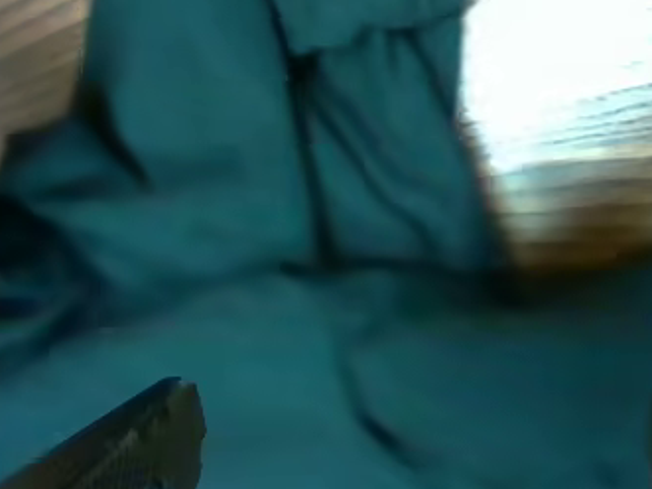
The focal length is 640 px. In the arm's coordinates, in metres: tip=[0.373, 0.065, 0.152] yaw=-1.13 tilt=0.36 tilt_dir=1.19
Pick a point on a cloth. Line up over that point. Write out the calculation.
Cloth: pixel (430, 387)
Spot straight below the gripper: (526, 202)
Gap right in the picture ~ -0.035 m
Gap up in the picture ~ -0.075 m
Picture right, in the arm's axes = (cos(yaw), sin(yaw)) = (cos(-1.13), sin(-1.13)) = (0.427, -0.904)
Picture up, in the arm's axes = (-sin(yaw), cos(yaw)) = (0.904, 0.427)
Move = gap right * picture right + gap up * picture up = -0.035 * (0.427, -0.904) + (-0.075) * (0.904, 0.427) = (-0.083, 0.000) m
Target = tip + move = (0.373, 0.065) + (-0.083, 0.000) = (0.290, 0.065) m
Distance to move = sqrt((-0.083)**2 + 0.000**2) = 0.083 m
Lined up already (within 0.02 m)? 0.083 >= 0.02, so no
